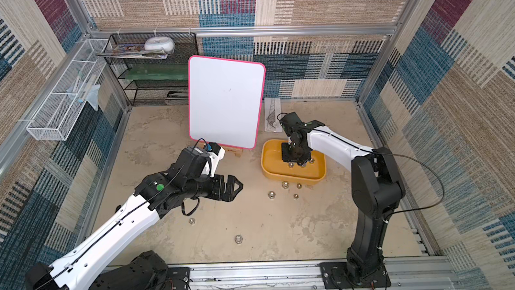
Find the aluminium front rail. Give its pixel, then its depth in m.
(433, 284), 0.739 m
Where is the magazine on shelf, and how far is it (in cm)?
(130, 51), 93.3 cm
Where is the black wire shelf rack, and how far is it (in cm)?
(152, 67), 108.4 cm
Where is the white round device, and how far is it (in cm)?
(163, 44), 90.3 cm
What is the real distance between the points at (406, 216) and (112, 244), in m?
0.961
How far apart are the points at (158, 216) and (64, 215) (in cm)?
53.0
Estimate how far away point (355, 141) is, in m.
1.078
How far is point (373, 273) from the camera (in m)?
0.690
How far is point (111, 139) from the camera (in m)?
1.136
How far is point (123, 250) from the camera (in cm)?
46.4
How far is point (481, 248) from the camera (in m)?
0.675
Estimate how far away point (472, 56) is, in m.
0.679
